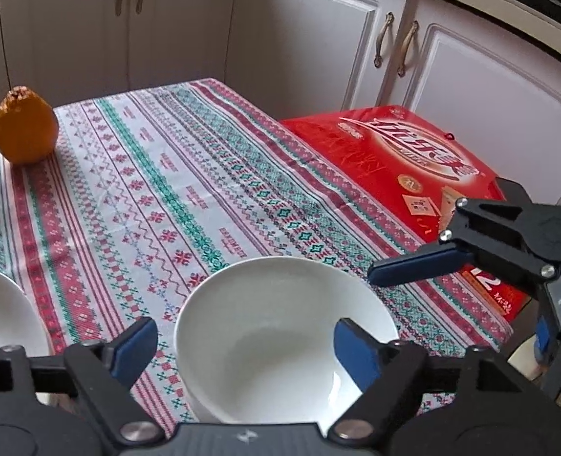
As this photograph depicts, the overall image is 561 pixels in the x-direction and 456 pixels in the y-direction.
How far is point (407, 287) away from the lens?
327mm

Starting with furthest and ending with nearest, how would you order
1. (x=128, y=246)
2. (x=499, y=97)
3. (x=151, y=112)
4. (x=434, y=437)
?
(x=499, y=97) > (x=151, y=112) > (x=128, y=246) > (x=434, y=437)

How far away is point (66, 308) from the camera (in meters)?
0.24

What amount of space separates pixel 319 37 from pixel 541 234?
2.925 ft

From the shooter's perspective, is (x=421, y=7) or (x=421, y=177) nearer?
(x=421, y=177)

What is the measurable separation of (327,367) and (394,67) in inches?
30.50

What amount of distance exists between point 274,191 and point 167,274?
156 mm

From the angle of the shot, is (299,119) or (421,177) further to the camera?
(299,119)

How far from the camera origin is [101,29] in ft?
2.73

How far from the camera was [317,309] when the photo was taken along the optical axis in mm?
195

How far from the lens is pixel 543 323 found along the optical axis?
0.431 ft

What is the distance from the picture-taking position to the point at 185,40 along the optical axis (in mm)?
1048

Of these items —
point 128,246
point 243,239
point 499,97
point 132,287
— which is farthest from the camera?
point 499,97

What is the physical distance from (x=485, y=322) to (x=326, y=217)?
0.20 metres

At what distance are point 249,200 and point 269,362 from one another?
0.22 meters

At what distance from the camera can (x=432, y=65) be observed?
700 millimetres

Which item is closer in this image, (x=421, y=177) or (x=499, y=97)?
(x=421, y=177)

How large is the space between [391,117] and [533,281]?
1.826 feet

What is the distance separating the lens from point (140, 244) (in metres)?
0.30

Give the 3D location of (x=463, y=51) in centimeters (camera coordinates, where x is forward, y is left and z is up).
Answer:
(62.8, -38.9, 36.8)

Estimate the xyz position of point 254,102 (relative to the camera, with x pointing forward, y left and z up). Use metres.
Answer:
(1.190, 0.082, 0.428)

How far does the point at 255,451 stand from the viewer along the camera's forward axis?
0.05 m

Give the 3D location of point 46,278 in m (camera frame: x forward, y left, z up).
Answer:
(0.254, 0.192, -0.041)
